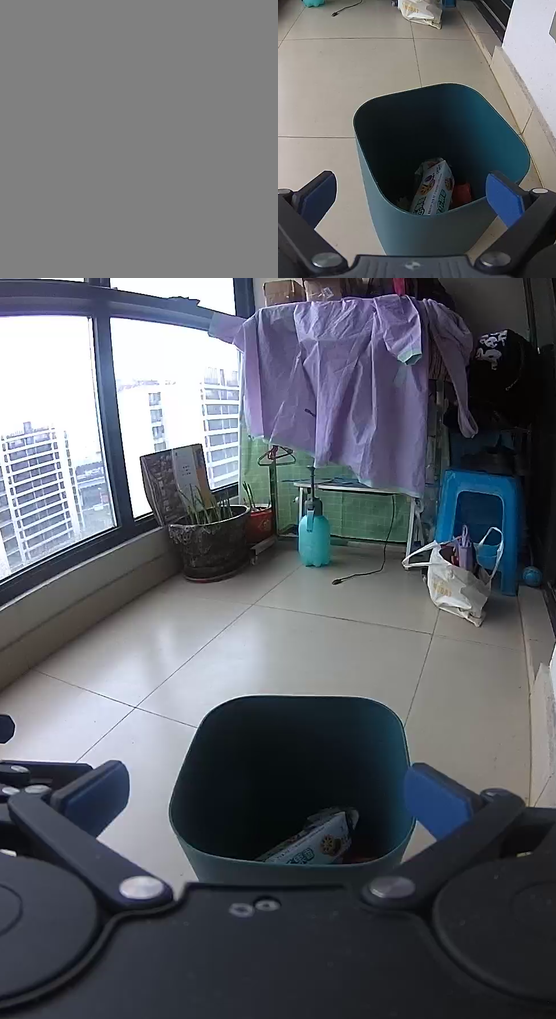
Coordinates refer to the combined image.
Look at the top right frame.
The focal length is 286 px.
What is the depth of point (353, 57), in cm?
104.1
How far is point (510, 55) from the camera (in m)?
0.930
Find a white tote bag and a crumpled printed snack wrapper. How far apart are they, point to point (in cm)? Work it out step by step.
White tote bag: pixel (420, 5), depth ~ 122.4 cm
Crumpled printed snack wrapper: pixel (434, 191), depth ~ 46.2 cm
Difference in the image plane ~ 58.2 cm
Depth difference = 122.4 - 46.2 = 76.2 cm
Total distance = sqrt(difference in the image plane**2 + depth difference**2) = sqrt(58.2**2 + 76.2**2) = 95.9 cm
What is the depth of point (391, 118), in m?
0.477
